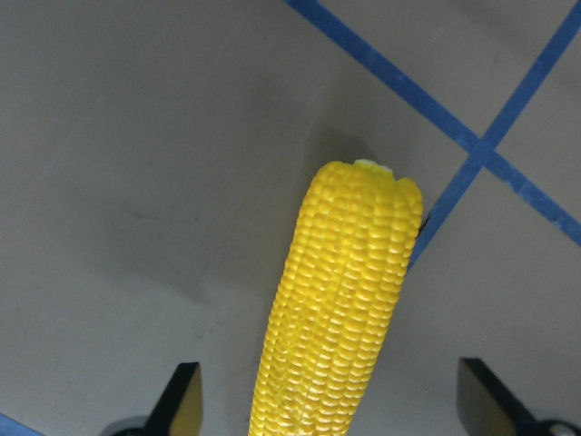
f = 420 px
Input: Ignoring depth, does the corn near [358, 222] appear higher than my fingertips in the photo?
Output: yes
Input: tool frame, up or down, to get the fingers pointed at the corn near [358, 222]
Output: up
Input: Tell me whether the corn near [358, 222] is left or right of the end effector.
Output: right
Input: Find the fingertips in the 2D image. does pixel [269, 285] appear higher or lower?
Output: higher
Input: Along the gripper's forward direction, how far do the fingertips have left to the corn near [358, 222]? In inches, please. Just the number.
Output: 0.2
